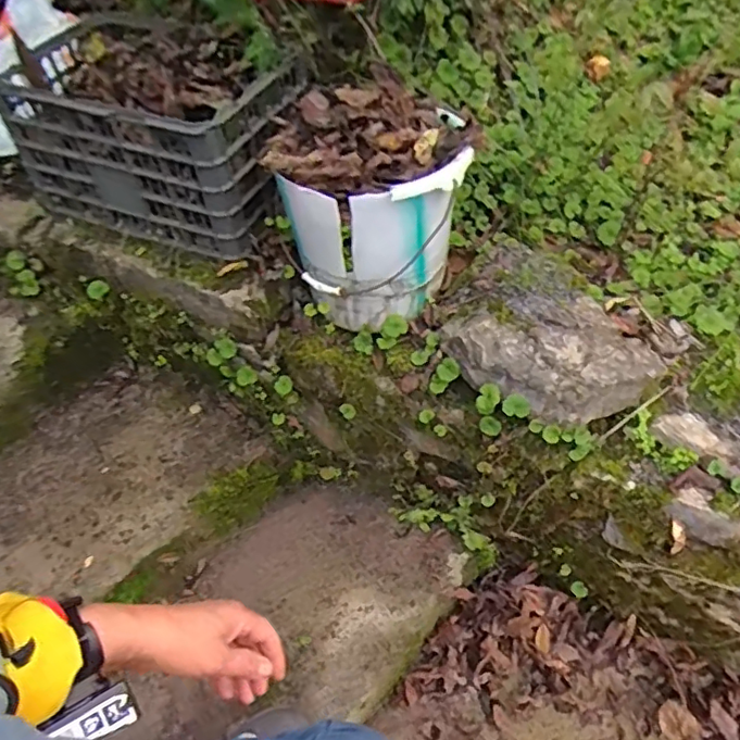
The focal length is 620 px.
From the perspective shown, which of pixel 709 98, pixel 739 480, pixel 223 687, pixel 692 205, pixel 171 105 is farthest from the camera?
pixel 709 98

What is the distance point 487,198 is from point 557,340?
1.714ft

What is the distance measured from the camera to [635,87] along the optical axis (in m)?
1.588

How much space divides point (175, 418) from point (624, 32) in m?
1.537

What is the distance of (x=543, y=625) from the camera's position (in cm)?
120.5

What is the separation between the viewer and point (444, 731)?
1174mm

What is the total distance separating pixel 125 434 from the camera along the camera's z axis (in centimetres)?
138.1

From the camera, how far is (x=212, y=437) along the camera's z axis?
1347 millimetres

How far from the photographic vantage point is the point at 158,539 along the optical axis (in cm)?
123.2

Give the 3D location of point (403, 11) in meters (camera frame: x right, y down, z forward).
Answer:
(0.072, -0.732, 1.328)

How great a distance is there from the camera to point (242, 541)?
1343 millimetres

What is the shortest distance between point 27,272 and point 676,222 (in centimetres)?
140.5

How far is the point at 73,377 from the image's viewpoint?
55.02 inches

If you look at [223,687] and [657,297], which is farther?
[657,297]

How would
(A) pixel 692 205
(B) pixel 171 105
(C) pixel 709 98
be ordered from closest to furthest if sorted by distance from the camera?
1. (B) pixel 171 105
2. (A) pixel 692 205
3. (C) pixel 709 98

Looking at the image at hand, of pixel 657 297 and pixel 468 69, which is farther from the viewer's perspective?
pixel 468 69

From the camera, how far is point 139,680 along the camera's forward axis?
3.794 feet

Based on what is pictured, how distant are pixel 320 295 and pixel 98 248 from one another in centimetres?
50.2

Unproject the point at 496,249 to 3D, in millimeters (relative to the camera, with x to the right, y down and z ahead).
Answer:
(227, -214, 1121)

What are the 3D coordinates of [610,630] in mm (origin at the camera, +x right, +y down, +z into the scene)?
(485, 526, 1204)

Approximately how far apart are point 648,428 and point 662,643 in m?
0.539

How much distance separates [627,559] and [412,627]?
432 mm

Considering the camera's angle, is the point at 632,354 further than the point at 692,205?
No
